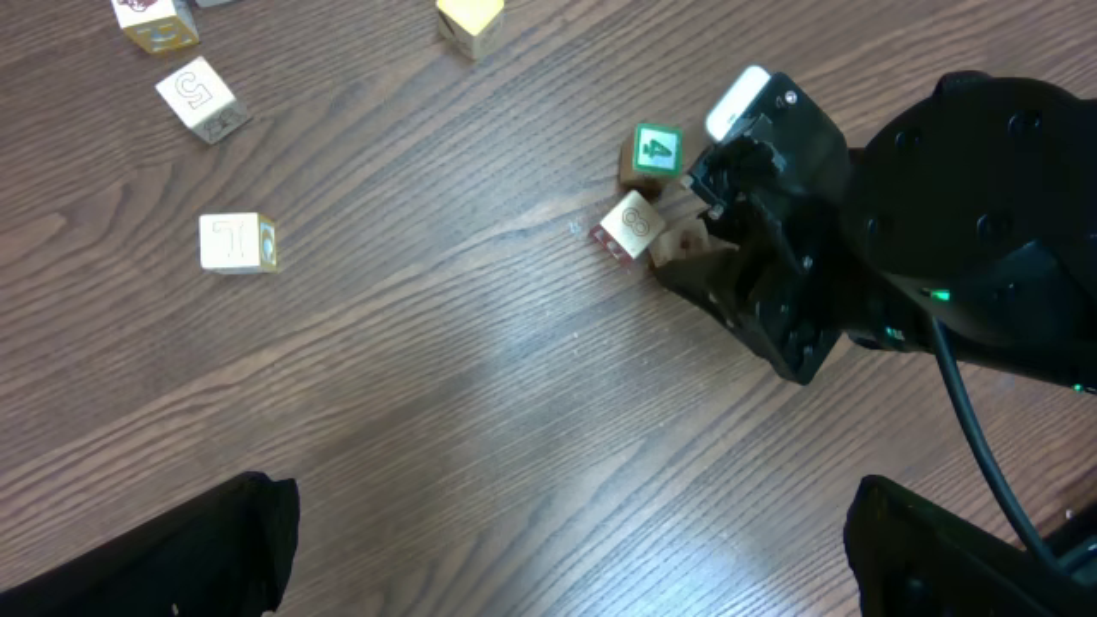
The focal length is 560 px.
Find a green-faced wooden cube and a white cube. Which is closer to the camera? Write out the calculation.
Green-faced wooden cube: at (653, 146), depth ~ 33.6 cm
White cube: at (196, 93), depth ~ 30.1 cm
Comparison: 30.1 < 33.6
Closer: white cube
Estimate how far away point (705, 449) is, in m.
0.362
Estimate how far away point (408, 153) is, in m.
0.347
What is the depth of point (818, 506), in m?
0.370
